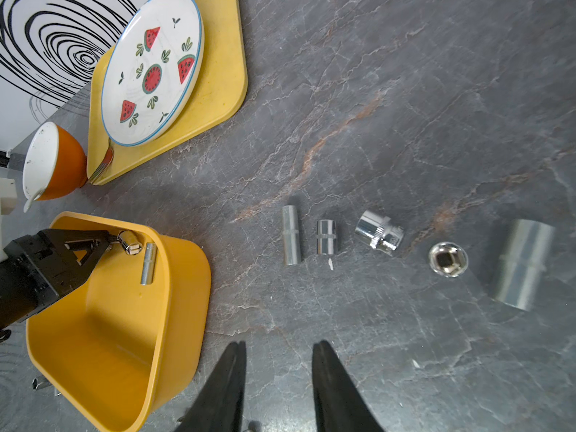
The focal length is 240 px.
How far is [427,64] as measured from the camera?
0.630ft

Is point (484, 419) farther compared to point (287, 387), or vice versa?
point (287, 387)

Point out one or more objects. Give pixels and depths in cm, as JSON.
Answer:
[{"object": "tabletop", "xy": [427, 110], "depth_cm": 18.8}, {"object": "longer socket", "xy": [149, 263], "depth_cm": 28.1}, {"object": "storage box", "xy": [116, 337], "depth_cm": 29.9}, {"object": "yellow tray", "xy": [215, 91], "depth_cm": 28.3}]

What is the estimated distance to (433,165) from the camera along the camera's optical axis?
0.593 ft

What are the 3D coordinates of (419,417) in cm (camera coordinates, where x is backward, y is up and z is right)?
(-16.4, -12.2, 8.5)

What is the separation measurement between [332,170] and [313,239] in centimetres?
5.8

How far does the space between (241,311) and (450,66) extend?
0.26m

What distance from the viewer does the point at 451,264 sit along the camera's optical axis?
0.484 feet

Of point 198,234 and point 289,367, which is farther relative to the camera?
point 198,234

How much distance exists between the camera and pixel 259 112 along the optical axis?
0.26 m

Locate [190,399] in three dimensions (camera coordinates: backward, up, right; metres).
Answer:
(-0.243, -0.172, -0.099)

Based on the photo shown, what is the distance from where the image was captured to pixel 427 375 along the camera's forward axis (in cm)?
16.5

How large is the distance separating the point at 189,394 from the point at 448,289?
0.25m

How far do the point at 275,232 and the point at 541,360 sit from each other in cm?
18.6

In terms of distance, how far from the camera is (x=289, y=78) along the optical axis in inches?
9.68

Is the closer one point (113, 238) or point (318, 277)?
point (318, 277)

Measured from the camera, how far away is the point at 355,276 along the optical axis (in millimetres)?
193

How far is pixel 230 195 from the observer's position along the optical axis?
258 mm
